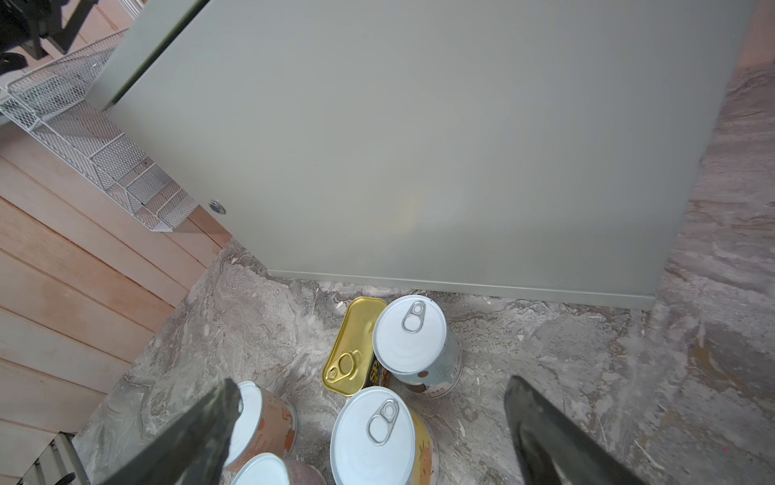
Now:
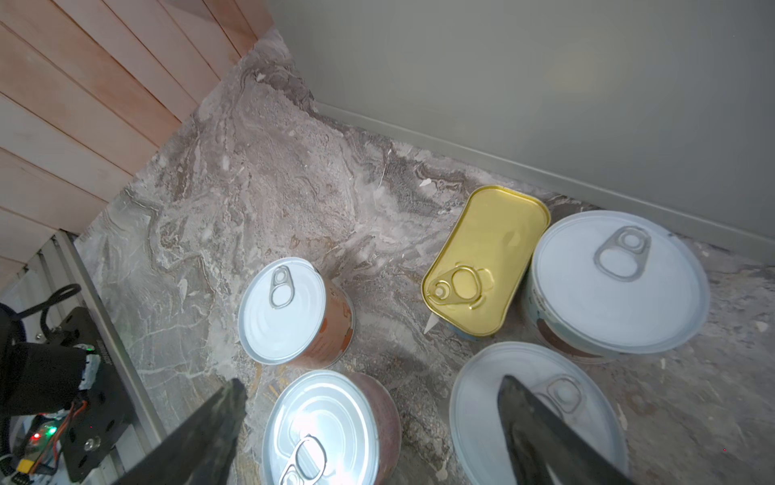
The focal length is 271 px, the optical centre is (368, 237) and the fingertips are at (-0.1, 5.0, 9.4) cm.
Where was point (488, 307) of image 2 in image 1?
[358, 374]
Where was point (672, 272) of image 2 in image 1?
[434, 320]
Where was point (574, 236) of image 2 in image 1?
[393, 315]
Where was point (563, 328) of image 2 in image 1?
[393, 372]
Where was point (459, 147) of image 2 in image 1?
[355, 276]
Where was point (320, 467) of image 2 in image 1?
out of view
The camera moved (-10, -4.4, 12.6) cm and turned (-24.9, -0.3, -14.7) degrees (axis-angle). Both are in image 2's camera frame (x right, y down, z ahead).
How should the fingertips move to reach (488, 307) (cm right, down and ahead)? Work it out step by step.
Same point in image 1: (358, 374)
Lens distortion: small
Without the rotation = (358, 374) rotated by (24.9, 0.3, 14.7) degrees = (344, 241)
Parallax in x = 344 - 488 = -144 px
Pixels from centre = 344 - 368 = -24 px
Depth = (focal length · move right - pixels from centre · move ahead) / parallax = (271 · (-10) - (-24) · 12.6) / (-144) = (-2710 - (-302.4)) / (-144) = -2407.6 / (-144) = 16.7 cm
Right of the camera ≈ 7.4 cm
Down from the camera ≈ 4.1 cm
From the fingertips = (right, down, depth) - fingertips = (7.4, 4.1, 16.7) - (-0.1, 5.0, 9.4) = (7.5, -0.9, 7.3) cm
Would closing now pinch that exact spot? no
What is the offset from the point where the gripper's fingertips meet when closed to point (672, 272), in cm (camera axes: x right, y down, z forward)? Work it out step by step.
Same point in image 1: (434, 320)
Lens distortion: small
Without the rotation = (434, 320) rotated by (24.9, 0.3, 14.7) degrees = (425, 214)
Parallax in x = 425 - 672 = -247 px
Pixels from centre = 425 - 368 = 57 px
Depth = (focal length · move right - pixels from centre · move ahead) / parallax = (271 · (-10) - 57 · 12.6) / (-247) = (-2710 - 718.2) / (-247) = -3428.2 / (-247) = 13.9 cm
Right of the camera = (x - centre x) · depth / focal length = (672 - 368) · 13.9 / 271 = 15.6 cm
Down from the camera = (y - centre y) · depth / focal length = (272 - 237) · 13.9 / 271 = 1.8 cm
From the fingertips = (right, down, depth) - fingertips = (15.6, 1.8, 13.9) - (-0.1, 5.0, 9.4) = (15.7, -3.2, 4.5) cm
Would closing now pinch that exact spot? no
